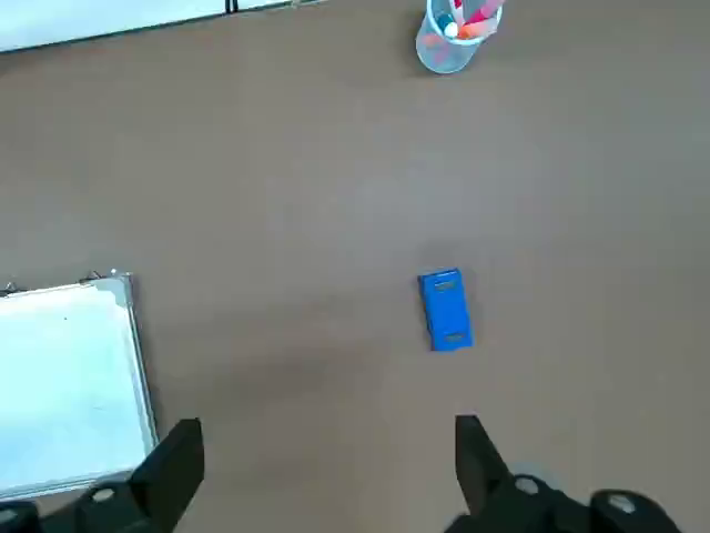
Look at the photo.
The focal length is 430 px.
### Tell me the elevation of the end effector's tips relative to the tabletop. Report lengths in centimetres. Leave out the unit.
46.0

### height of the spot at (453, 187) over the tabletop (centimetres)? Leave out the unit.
0.0

